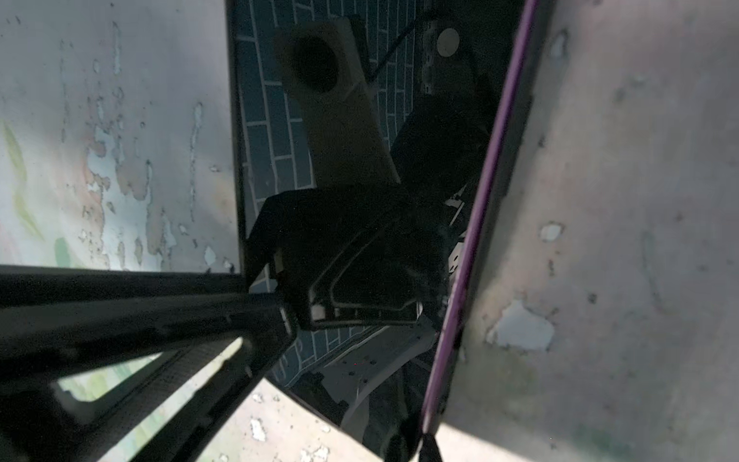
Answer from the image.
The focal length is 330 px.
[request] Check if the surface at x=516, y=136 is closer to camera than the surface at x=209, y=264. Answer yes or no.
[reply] yes
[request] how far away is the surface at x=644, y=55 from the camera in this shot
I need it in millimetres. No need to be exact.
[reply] 58
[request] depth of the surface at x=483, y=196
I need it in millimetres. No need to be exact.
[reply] 77
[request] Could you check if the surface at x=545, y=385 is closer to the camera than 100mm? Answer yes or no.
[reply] yes
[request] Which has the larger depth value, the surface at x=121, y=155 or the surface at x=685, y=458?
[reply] surface at x=121, y=155
